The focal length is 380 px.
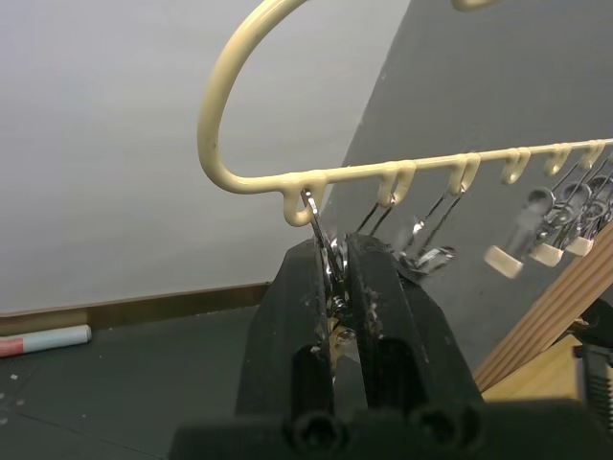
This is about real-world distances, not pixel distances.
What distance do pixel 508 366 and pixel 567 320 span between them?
105mm

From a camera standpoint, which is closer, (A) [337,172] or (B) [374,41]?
(A) [337,172]

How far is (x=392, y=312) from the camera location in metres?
0.068

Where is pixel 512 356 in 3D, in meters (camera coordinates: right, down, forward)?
(0.279, 0.182, 0.526)

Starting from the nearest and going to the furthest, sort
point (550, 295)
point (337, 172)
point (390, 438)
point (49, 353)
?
point (390, 438), point (337, 172), point (550, 295), point (49, 353)

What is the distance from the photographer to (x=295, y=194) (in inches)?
4.59

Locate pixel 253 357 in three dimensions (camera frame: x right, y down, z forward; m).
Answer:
(-0.010, 0.022, 0.064)

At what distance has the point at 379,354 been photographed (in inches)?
2.54

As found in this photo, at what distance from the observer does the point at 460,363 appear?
6.2 cm

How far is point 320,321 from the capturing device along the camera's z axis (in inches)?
2.67

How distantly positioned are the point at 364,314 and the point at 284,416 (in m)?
0.023

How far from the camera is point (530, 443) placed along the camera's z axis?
4.4 cm

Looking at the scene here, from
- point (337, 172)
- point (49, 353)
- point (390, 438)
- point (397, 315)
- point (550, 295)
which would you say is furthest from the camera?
point (49, 353)

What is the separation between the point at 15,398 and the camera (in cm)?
79.8

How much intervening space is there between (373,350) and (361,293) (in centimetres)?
1.2

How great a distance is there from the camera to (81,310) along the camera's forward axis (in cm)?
94.0

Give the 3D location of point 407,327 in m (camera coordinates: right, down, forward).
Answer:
(0.016, 0.018, 0.066)

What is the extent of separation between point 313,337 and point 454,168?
124 millimetres

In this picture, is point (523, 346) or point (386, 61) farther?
point (386, 61)

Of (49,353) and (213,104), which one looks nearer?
(213,104)

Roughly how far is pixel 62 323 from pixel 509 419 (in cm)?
112.6

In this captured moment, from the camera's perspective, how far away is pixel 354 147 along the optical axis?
1050mm
